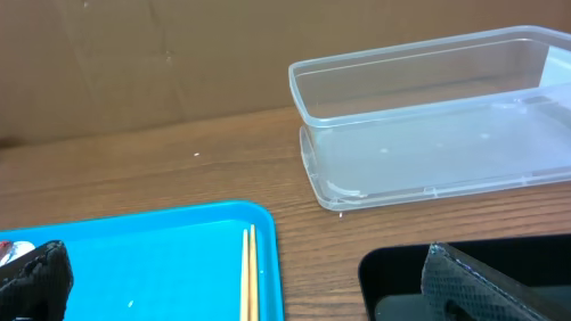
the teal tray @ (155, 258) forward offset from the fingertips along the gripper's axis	199 mm
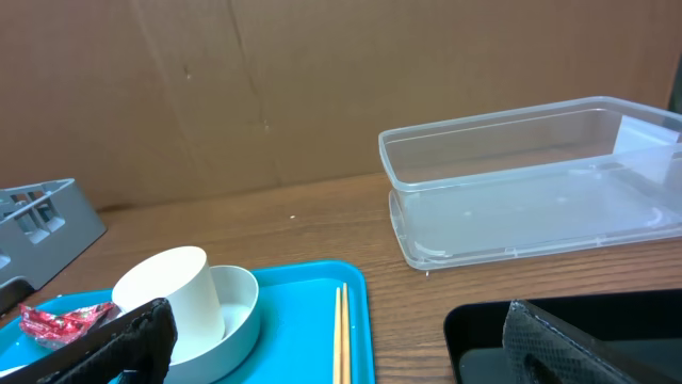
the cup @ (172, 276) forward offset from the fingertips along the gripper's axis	161 mm
